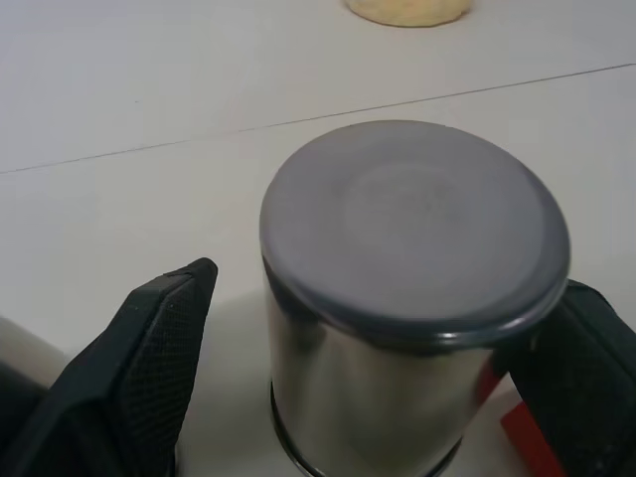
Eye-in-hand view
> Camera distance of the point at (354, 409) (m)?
The depth is 0.070 m.
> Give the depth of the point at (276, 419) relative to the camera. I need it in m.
0.094 m from the camera.
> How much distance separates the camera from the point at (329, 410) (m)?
The depth is 0.074 m.
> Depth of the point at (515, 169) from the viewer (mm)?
Around 71 mm.
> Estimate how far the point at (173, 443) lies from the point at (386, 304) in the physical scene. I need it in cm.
Around 4.7 cm, point to point.
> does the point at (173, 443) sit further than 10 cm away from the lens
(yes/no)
no
